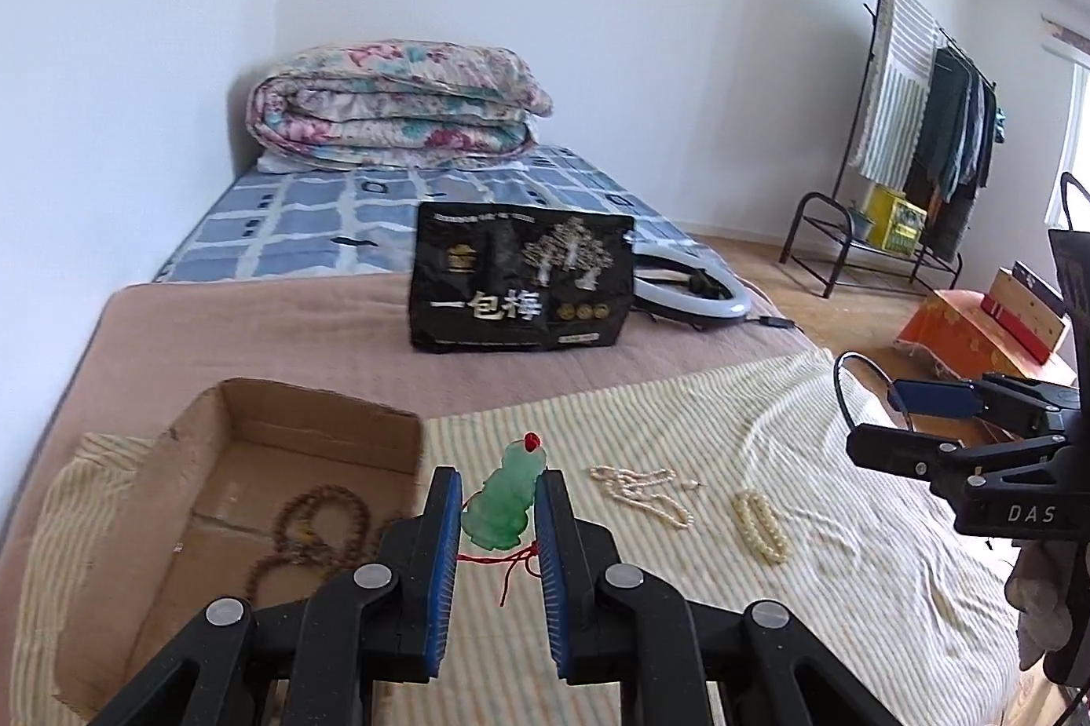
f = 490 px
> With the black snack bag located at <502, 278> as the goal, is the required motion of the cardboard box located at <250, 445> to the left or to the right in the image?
right
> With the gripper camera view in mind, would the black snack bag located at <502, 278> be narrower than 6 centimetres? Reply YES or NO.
NO
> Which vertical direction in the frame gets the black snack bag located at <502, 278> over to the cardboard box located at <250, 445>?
down
